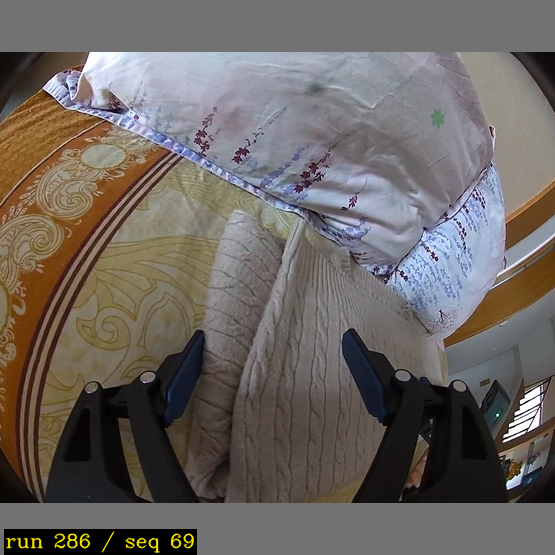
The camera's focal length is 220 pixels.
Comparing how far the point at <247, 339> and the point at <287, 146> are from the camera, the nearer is the point at <247, 339>.
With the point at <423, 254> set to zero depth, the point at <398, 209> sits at -79 mm.
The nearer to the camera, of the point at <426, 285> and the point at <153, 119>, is the point at <153, 119>.
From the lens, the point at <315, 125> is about 141 mm away.
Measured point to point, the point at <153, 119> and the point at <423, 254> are 410 mm apart.
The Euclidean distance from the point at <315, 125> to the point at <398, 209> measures 151 mm.
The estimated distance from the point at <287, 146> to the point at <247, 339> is 151 mm.
